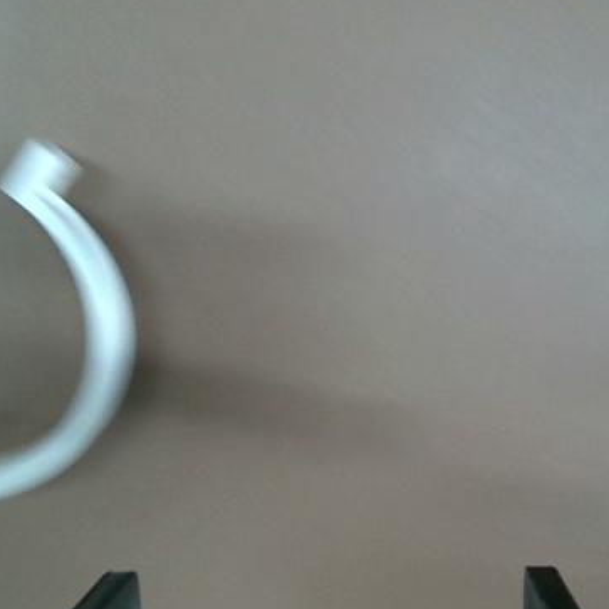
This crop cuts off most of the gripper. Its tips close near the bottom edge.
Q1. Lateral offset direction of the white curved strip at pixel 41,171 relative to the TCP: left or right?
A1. left

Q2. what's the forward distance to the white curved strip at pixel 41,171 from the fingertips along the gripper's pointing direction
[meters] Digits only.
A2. 0.125

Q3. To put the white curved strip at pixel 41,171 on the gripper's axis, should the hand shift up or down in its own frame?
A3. up

